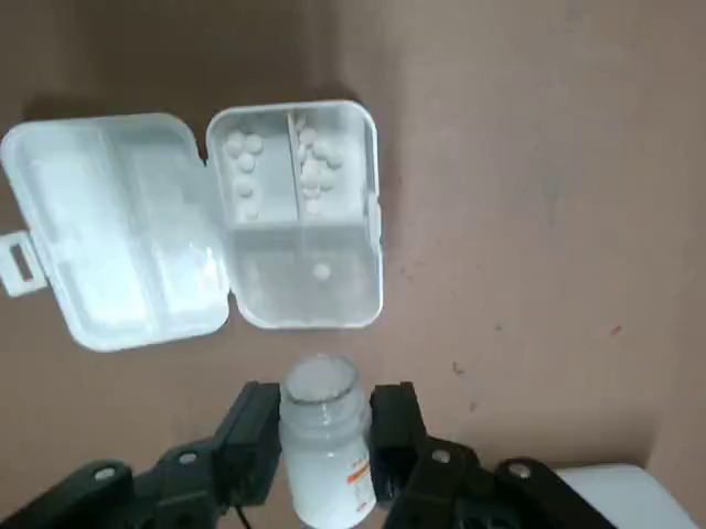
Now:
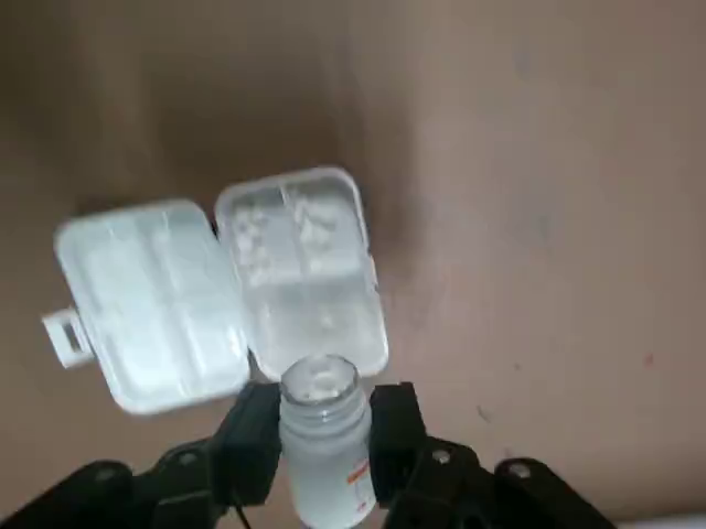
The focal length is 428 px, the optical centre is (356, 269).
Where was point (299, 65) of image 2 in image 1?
out of view
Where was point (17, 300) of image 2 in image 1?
out of view
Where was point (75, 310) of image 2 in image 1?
[26, 231]
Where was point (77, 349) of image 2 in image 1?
[27, 276]
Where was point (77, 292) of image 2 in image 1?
[27, 209]
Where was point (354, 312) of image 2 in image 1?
[352, 263]
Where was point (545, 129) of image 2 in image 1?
[579, 86]
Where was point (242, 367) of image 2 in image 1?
[221, 310]
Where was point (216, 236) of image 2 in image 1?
[204, 161]
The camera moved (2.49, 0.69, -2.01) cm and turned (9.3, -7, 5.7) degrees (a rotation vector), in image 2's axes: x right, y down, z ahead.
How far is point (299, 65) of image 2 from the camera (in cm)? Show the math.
Same point in image 1: out of view, so can't triangulate
Estimated depth ~ 21.2 cm
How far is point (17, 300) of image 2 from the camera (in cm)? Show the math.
Same point in image 1: out of view, so can't triangulate
Estimated depth ~ 24.6 cm
